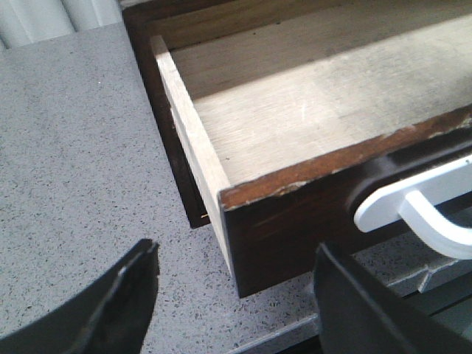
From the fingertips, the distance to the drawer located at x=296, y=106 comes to 17.0 cm.
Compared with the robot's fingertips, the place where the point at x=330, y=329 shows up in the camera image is lower.
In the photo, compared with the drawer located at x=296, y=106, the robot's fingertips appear lower.
